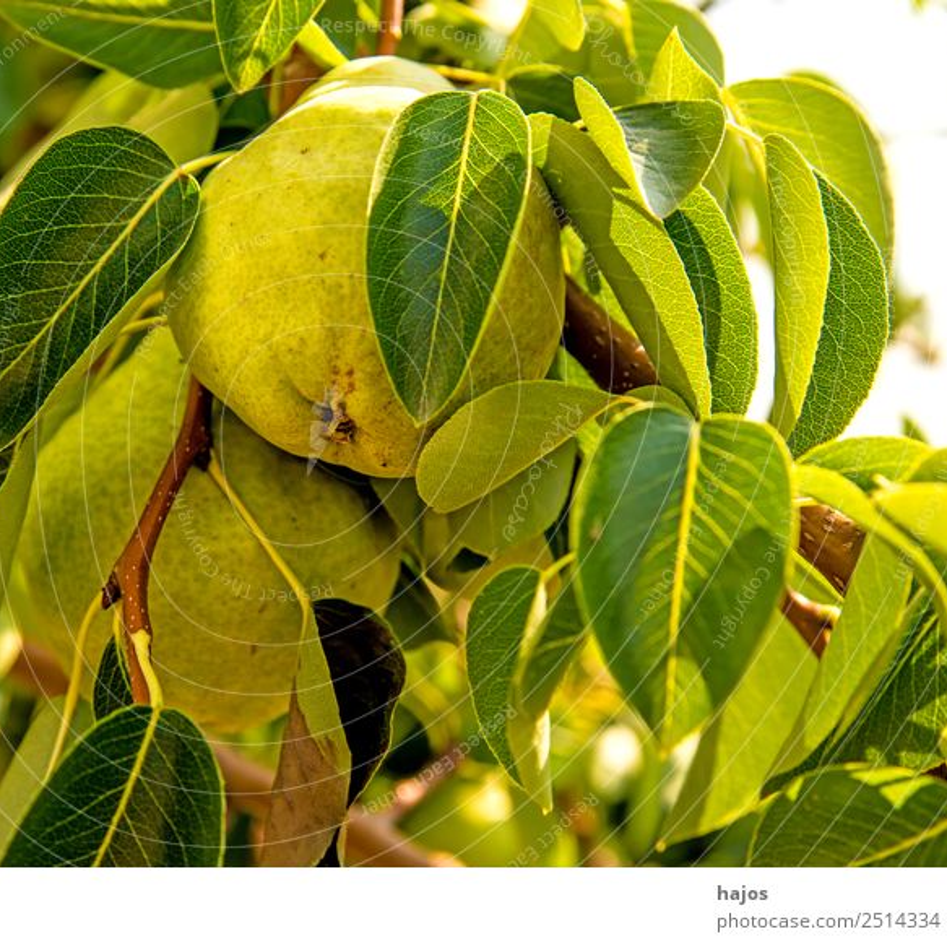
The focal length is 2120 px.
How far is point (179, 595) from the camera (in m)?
0.457
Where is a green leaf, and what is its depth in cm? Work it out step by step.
Pixel: (683, 556)
Endpoints: (670, 744), (689, 419)
Span in pixels = √((689 − 670)² + (744 − 419)²) = 326 px
Physical span ≈ 5.3 cm
Distance = focal length × physical span ÷ span in pixels = 2120 × 5.3 ÷ 326 = 34.5 cm
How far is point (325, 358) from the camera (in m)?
0.406
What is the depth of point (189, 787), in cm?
41.1
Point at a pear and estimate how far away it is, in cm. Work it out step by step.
Pixel: (314, 283)
Endpoints: (288, 114), (389, 475)
Span in pixels = √((389 − 288)² + (475 − 114)²) = 375 px
Physical span ≈ 7.3 cm
Distance = focal length × physical span ÷ span in pixels = 2120 × 7.3 ÷ 375 = 41.3 cm
